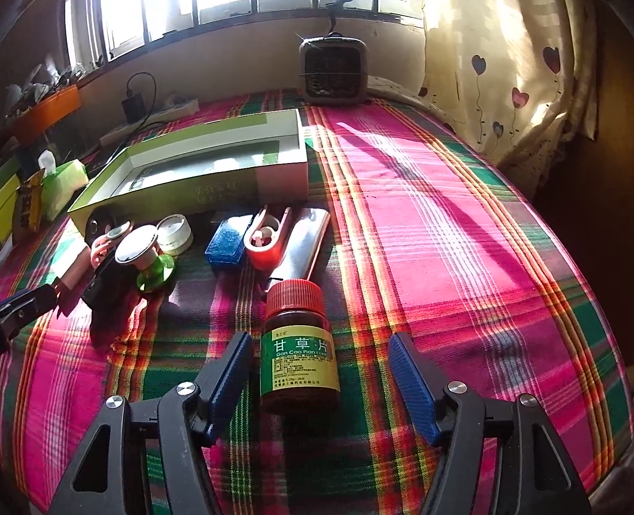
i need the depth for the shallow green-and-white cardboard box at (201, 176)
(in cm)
17.3 cm
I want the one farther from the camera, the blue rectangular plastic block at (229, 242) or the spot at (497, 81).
the spot at (497, 81)
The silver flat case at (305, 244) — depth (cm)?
15.8 cm
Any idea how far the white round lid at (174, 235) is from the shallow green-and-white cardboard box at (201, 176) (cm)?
4.8 cm
